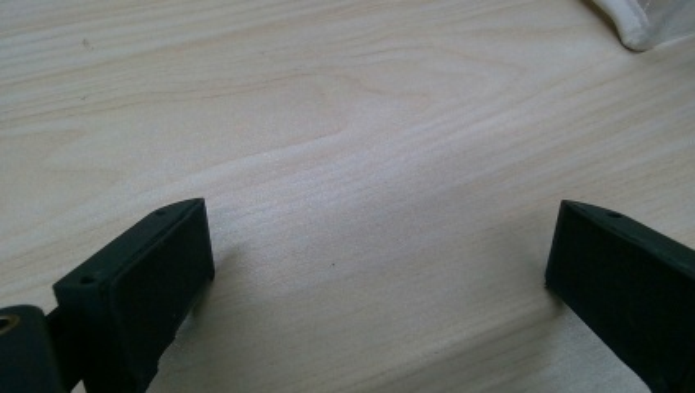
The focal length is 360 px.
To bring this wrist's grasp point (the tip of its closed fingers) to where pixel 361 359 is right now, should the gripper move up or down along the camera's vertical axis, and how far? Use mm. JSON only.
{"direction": "down", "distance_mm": 34}

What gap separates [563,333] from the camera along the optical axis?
0.09 meters

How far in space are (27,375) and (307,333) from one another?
0.06 metres

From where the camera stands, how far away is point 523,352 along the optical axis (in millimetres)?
90

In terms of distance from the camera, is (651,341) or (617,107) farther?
(617,107)

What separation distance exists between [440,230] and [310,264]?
39 millimetres

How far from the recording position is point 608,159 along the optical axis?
0.12 meters

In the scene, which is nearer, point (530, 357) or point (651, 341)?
point (651, 341)

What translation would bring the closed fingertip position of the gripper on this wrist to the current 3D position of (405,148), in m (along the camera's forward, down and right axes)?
(0.004, -0.023, 0.009)

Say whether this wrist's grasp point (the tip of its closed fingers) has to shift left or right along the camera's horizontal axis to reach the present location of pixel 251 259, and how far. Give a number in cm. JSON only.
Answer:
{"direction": "left", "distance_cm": 3.7}

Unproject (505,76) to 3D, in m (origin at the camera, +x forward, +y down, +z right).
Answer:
(0.131, -0.045, 0.058)

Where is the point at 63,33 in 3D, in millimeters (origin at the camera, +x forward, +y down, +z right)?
(142, -66, -114)

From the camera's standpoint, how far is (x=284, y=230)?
105 mm

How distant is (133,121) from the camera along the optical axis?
12.3cm

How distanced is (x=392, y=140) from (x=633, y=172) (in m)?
0.08

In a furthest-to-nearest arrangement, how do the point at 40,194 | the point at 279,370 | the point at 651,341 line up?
the point at 40,194
the point at 279,370
the point at 651,341

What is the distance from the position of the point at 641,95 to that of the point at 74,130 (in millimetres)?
200

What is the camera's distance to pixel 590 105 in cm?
12.5

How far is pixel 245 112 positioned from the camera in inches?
4.89

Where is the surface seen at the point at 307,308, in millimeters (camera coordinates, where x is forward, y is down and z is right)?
(95, 30, -11)

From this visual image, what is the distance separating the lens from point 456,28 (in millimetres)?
142

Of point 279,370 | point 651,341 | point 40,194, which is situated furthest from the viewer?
point 40,194

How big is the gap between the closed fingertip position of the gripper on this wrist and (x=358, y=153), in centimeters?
2.3

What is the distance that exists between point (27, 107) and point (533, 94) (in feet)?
0.59

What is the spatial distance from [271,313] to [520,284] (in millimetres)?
69

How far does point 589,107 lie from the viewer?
12.5 cm

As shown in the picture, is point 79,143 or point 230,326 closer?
point 230,326
